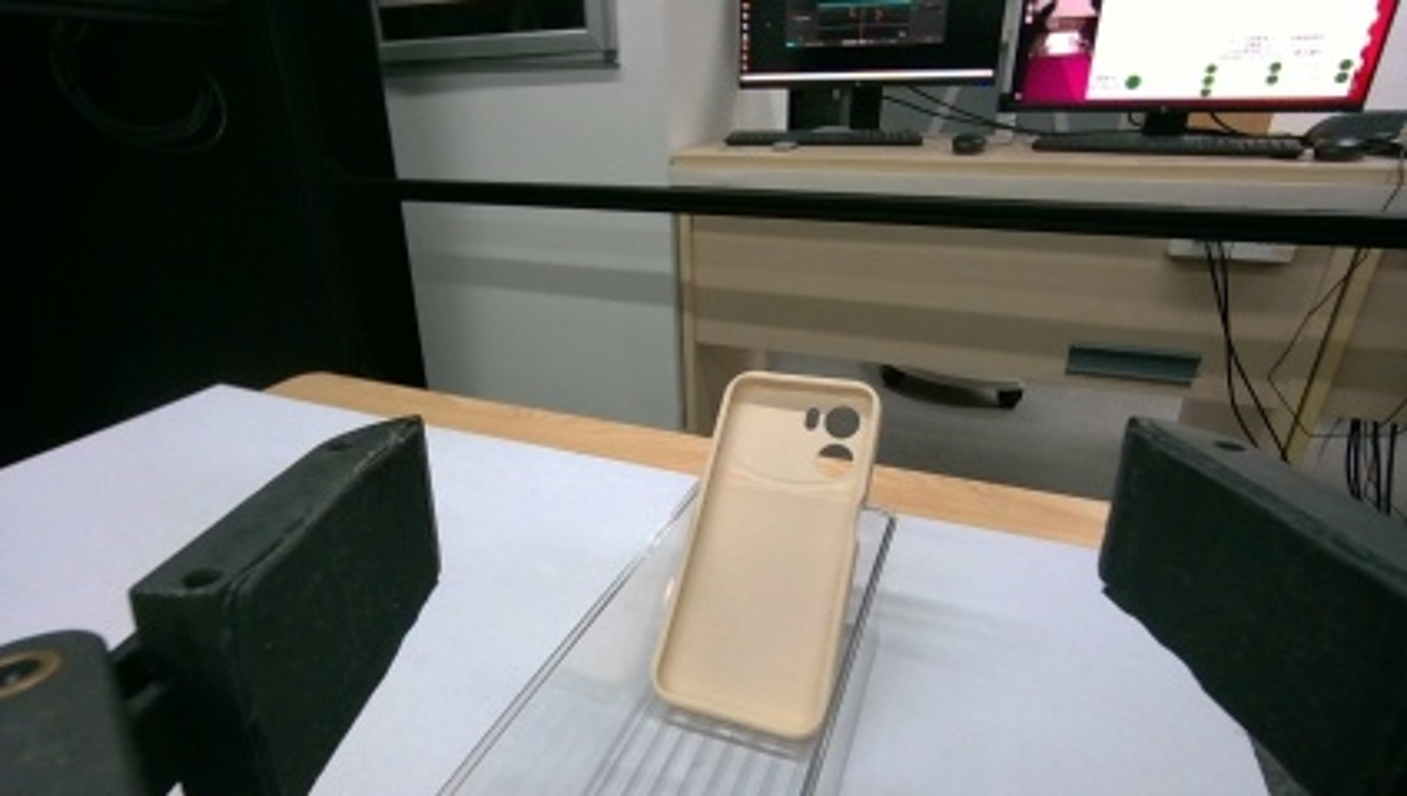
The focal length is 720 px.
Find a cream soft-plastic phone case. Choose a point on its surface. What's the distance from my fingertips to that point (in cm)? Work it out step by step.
Where the fingertips would meet: at (758, 452), depth: about 11.2 cm
Cream soft-plastic phone case: at (748, 638), depth: about 32.5 cm
Forward = object depth - fingertip depth = 32.5 - 11.2 = 21.3 cm
Right of the fingertips: about 1.3 cm
Down from the fingertips: about 10.0 cm
Total distance = sqrt(forward^2 + right^2 + down^2) = sqrt(21.3^2 + 1.3^2 + 10.0^2) = 23.6 cm
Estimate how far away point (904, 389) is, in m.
2.182
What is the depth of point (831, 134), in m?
1.622
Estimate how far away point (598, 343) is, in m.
1.751
